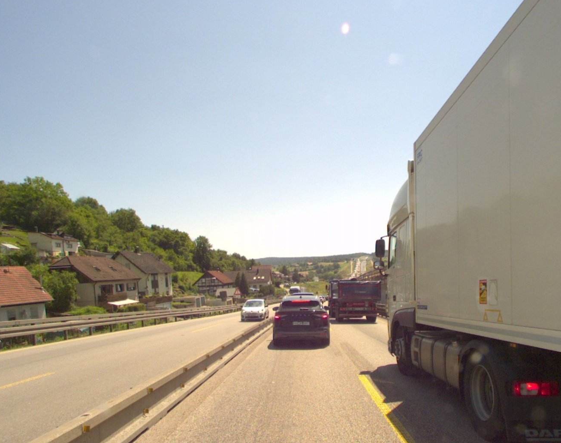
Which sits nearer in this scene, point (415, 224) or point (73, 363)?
point (415, 224)

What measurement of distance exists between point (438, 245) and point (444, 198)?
617 millimetres

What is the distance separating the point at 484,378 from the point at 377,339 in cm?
1059

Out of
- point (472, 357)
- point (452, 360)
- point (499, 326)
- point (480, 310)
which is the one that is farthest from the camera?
point (452, 360)

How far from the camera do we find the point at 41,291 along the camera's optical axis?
2079 inches

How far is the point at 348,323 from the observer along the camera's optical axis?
23.9 m

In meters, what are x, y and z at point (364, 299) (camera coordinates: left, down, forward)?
(-4.98, 4.54, 23.83)

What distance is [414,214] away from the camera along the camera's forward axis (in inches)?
271

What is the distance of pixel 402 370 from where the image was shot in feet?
24.4

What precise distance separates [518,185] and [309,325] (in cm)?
906

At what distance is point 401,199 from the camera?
7744mm

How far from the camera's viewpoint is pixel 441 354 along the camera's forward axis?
5.43 m

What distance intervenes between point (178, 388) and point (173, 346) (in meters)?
7.43

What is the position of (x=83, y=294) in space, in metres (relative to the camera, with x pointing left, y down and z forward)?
(28.16, 10.52, 59.77)

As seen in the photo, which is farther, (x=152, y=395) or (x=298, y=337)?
(x=298, y=337)

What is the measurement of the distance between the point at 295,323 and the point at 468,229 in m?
8.20

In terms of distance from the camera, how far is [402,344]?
7.47 meters

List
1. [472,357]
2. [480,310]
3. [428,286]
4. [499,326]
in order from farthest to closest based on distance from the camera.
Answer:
[428,286]
[472,357]
[480,310]
[499,326]

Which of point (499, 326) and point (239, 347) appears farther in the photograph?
point (239, 347)

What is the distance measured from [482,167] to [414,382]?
13.7ft

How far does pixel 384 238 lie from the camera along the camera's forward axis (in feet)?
29.2

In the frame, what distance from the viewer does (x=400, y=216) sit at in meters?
8.01

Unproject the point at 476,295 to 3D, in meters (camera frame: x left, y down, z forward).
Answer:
(-2.07, 0.77, 4.24)
